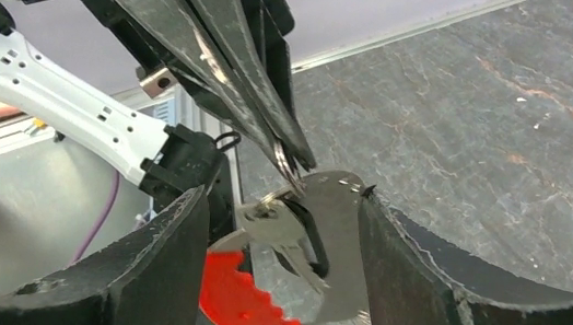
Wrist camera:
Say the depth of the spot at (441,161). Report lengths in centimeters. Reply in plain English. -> Looks like 57.8 cm.
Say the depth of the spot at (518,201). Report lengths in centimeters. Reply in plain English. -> Looks like 52.2 cm.
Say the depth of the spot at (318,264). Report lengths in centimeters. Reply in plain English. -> Looks like 18.7 cm.
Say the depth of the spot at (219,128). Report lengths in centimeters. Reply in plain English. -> Looks like 71.2 cm.
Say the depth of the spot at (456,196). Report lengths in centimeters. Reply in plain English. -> Looks like 54.4 cm.
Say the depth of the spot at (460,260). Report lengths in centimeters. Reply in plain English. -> Looks like 8.8 cm.
